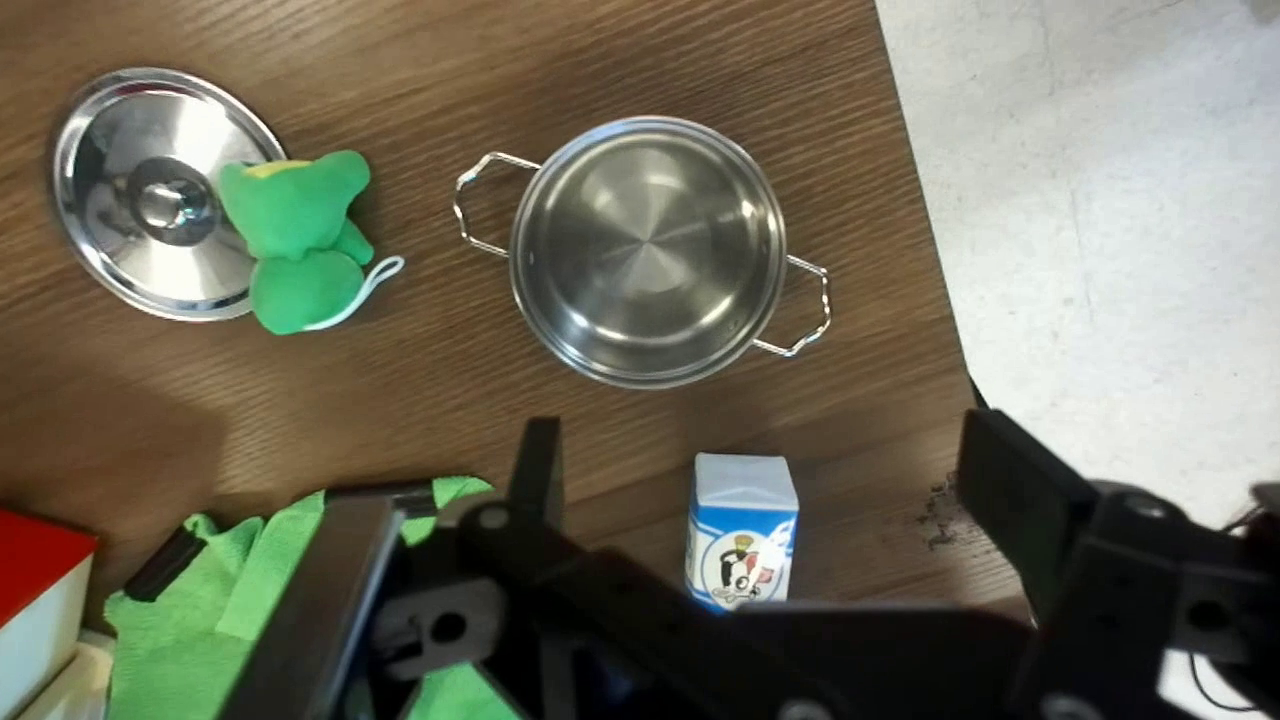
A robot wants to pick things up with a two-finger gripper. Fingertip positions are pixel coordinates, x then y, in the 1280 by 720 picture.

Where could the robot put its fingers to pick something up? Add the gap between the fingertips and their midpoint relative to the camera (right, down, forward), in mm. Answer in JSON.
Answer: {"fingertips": [[673, 393], [675, 299]], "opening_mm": 42, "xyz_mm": [13, -6, 308]}

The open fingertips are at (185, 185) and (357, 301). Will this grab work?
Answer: No

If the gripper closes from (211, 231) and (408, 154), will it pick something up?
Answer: Yes

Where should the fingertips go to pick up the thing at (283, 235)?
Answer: [[243, 253], [394, 214]]

